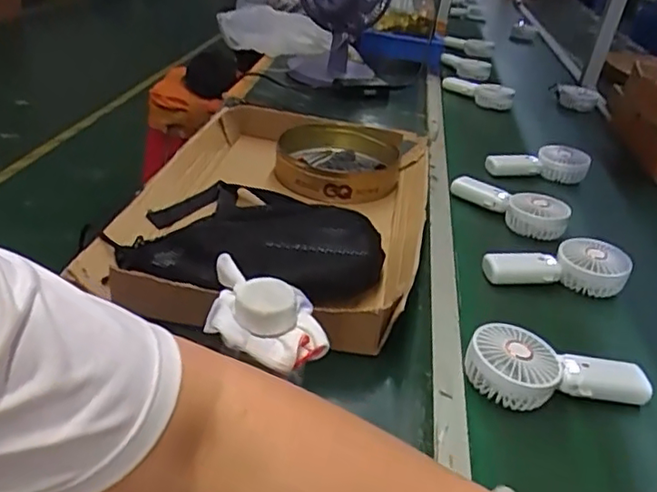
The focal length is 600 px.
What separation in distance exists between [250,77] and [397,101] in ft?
0.98

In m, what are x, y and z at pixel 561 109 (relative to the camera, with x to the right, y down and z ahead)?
(0.570, -0.335, 1.458)

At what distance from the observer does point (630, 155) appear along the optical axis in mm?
1120

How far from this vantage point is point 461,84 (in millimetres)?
1337

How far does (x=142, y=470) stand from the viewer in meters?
0.30

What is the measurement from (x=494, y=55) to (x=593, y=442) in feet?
3.88

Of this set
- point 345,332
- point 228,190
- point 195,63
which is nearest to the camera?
point 345,332

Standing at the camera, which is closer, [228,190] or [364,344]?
[364,344]

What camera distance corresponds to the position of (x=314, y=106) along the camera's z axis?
45.01 inches

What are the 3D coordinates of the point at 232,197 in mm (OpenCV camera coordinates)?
(-130, -65, 806)

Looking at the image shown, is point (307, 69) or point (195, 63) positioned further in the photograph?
point (195, 63)

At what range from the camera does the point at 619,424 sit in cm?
60.0

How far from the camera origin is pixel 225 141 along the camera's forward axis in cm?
92.1

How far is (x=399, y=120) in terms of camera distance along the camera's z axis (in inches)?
46.87

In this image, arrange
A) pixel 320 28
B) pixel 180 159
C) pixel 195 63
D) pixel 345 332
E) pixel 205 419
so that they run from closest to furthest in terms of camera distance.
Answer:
pixel 205 419
pixel 345 332
pixel 180 159
pixel 320 28
pixel 195 63

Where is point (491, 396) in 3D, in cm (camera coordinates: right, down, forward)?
(15.8, 14.6, 57.6)

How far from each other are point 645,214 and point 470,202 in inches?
12.23

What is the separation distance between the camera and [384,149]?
3.039 feet

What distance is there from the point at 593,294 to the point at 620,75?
1.06m

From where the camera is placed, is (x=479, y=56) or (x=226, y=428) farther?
(x=479, y=56)

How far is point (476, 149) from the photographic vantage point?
1.35m

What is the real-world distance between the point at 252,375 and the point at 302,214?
36.0cm
